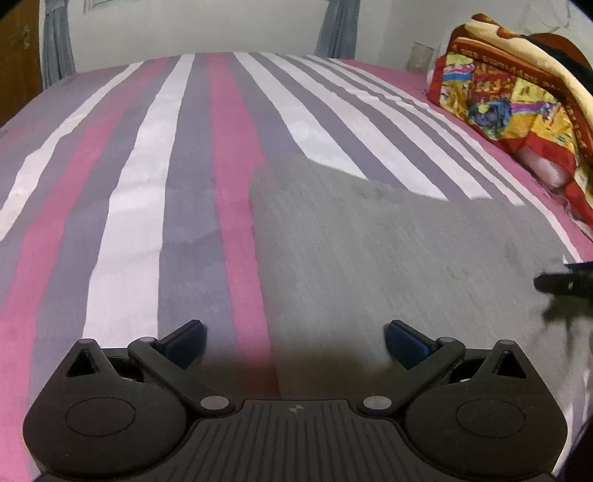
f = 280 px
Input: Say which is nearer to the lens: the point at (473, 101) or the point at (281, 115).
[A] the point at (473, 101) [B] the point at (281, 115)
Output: B
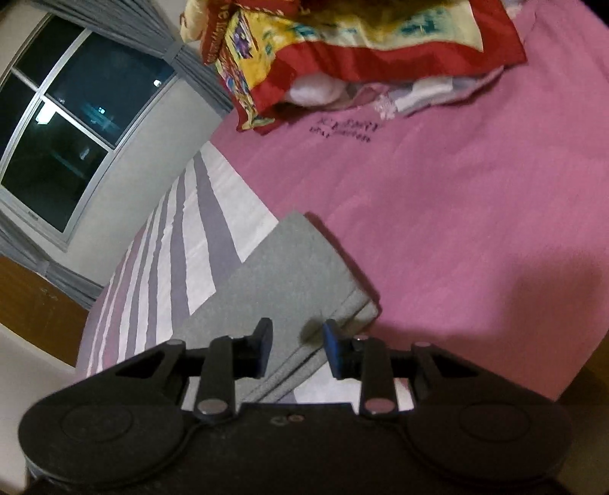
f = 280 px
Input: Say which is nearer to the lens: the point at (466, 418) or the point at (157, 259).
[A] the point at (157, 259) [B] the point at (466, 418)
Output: B
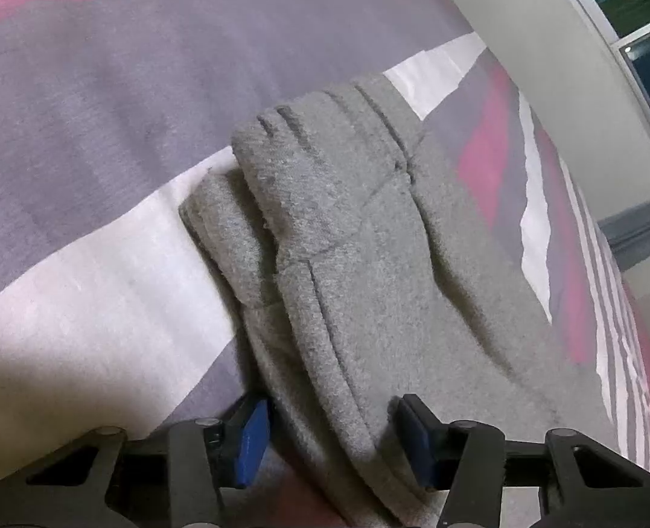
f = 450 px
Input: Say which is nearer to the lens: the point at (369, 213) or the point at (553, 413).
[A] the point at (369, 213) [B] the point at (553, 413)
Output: A
